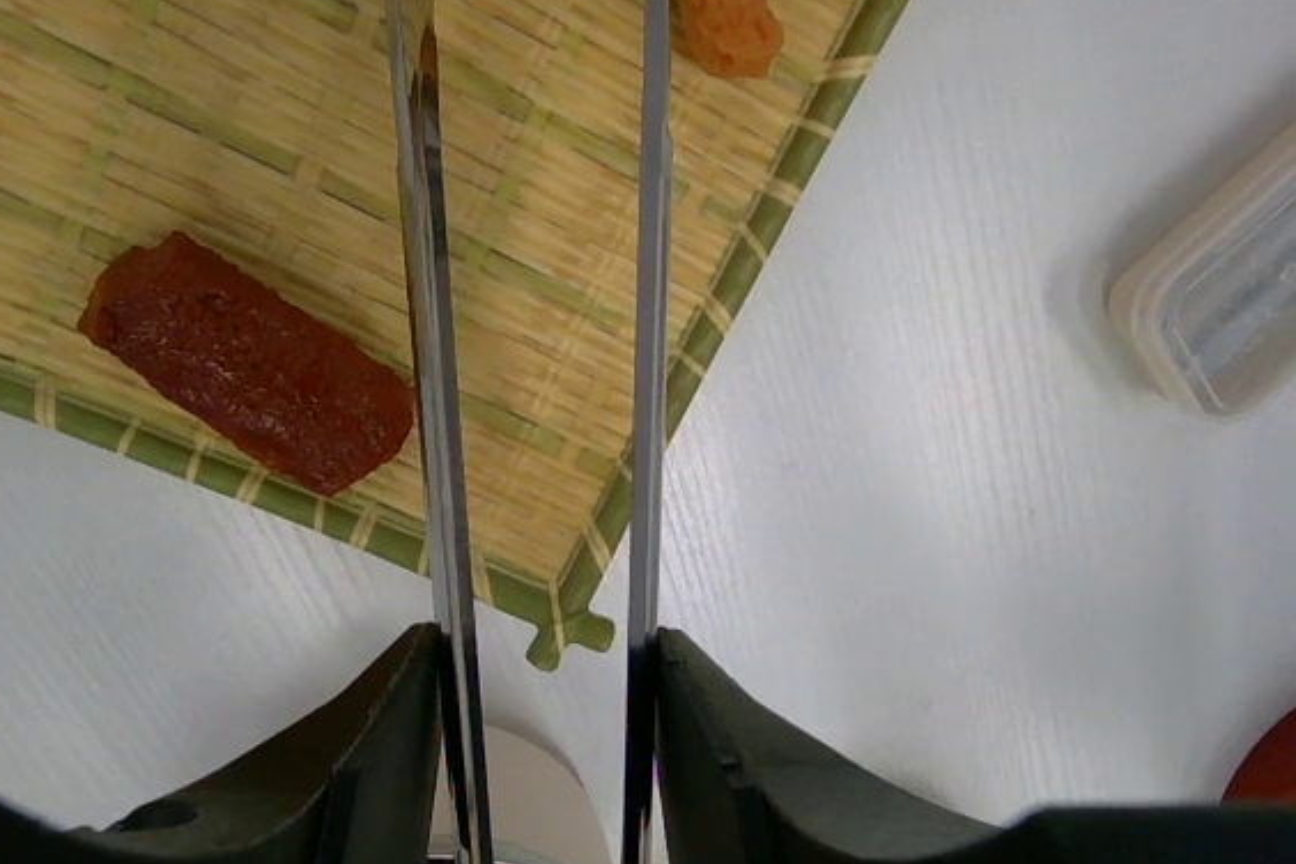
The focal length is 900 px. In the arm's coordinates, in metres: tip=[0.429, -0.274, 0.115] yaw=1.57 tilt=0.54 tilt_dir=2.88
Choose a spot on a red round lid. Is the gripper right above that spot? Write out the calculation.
Red round lid: at (1253, 784)
Spot straight below the gripper: (506, 490)
Gap right in the image: about 0.260 m
Gap up in the image: about -0.118 m
Image right, in the arm's axes = (cos(yaw), sin(yaw)) = (cos(1.57), sin(1.57)) = (0.001, 1.000)
Image up, in the arm's axes = (-sin(yaw), cos(yaw)) = (-1.000, 0.001)
Move = gap right * image right + gap up * image up = 0.260 * (0.001, 1.000) + (-0.118) * (-1.000, 0.001) = (0.118, 0.260) m
New position = tip + move = (0.429, -0.274) + (0.118, 0.260) = (0.547, -0.014) m
Length of the move = sqrt(0.118^2 + 0.260^2) = 0.286 m
Lined up (within 0.02 m)? 0.286 >= 0.02, so no
